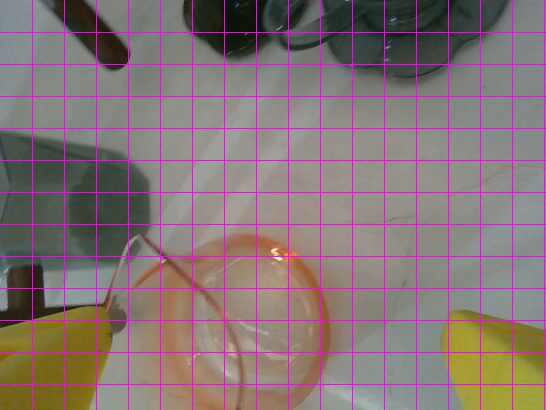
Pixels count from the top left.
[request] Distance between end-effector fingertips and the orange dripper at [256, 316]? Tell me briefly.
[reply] About 120 mm straight-line.
